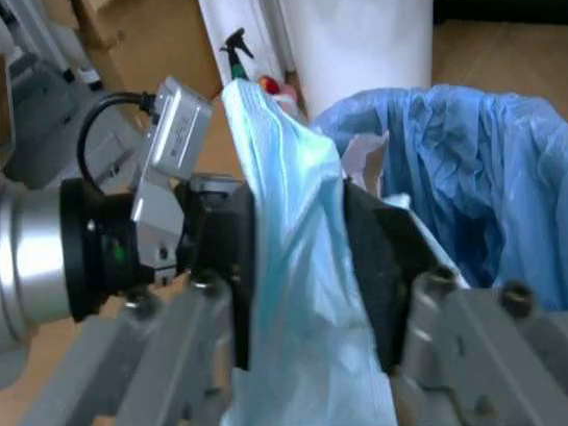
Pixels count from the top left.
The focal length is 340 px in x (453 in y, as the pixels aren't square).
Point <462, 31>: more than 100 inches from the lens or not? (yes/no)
No.

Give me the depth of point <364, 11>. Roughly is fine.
~28 inches.

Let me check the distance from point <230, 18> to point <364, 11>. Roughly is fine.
~18 inches.

